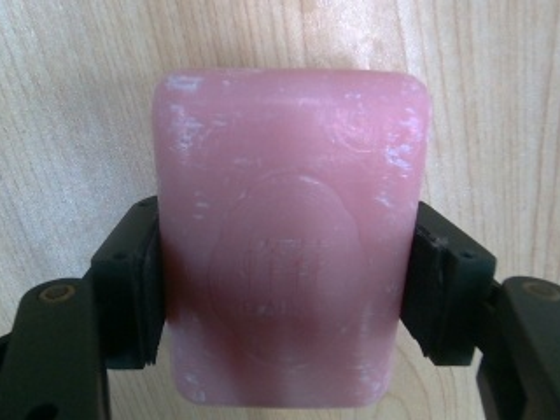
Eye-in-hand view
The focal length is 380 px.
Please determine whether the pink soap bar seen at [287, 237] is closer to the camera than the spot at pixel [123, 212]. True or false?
True
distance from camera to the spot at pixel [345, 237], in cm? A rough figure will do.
8
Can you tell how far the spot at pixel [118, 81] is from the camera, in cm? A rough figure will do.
9
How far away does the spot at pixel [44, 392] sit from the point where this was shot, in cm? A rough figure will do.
5
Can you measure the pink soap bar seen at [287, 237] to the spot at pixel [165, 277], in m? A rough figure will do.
0.03
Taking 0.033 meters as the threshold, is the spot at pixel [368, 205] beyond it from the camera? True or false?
True
